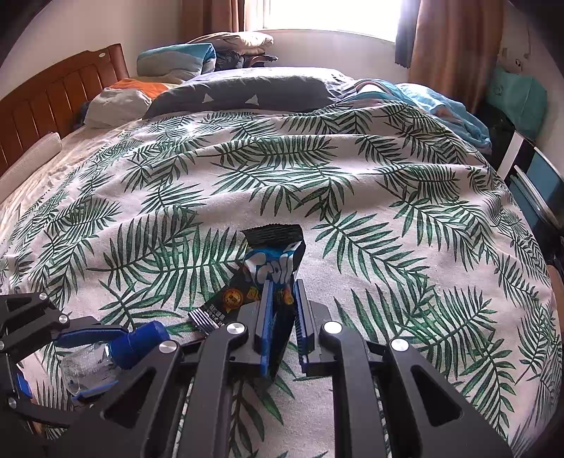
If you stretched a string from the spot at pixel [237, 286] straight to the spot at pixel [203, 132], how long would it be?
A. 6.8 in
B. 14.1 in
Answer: B
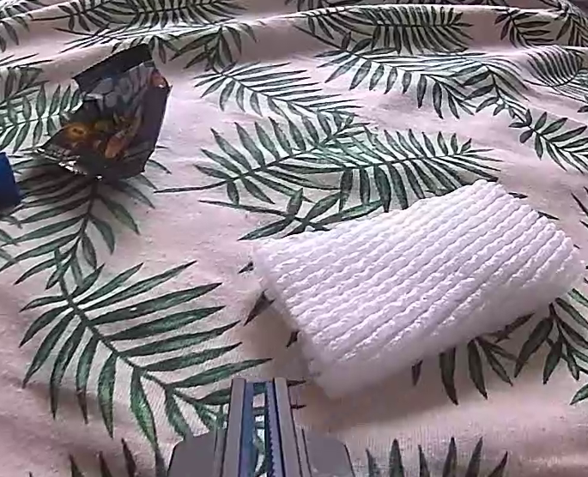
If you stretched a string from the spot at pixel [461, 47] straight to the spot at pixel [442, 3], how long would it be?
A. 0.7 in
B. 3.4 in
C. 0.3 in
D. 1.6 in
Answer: B
